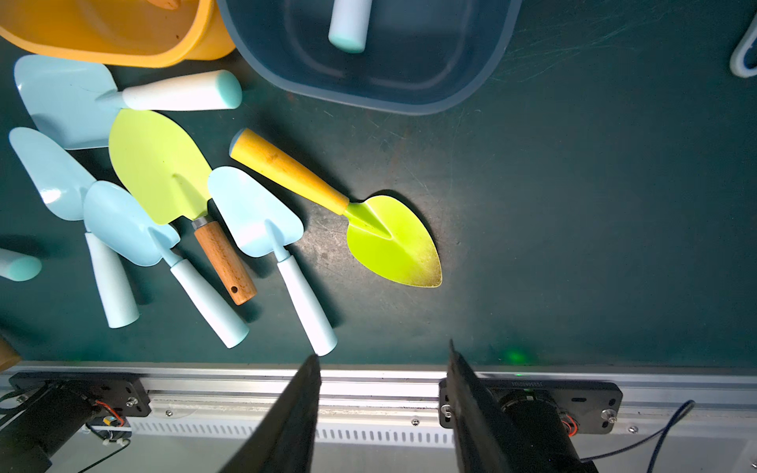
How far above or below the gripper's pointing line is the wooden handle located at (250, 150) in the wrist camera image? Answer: I'd say 4.3 cm up.
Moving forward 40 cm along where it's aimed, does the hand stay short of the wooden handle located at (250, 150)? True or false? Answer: False
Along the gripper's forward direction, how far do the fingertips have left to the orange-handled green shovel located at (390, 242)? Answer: The orange-handled green shovel located at (390, 242) is 16.2 cm ahead.
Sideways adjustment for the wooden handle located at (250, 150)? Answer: Approximately 10.5 cm to the left.
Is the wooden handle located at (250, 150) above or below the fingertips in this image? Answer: In the image, the wooden handle located at (250, 150) is above the fingertips.
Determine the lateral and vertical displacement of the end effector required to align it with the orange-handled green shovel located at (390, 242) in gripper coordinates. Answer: In the tool frame, pointing the fingers straight at the orange-handled green shovel located at (390, 242) calls for a shift of 0.5 cm to the right and 4.3 cm down.
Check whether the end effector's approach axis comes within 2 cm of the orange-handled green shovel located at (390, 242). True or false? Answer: False
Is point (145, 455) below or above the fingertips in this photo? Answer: In the photo, point (145, 455) is below the fingertips.
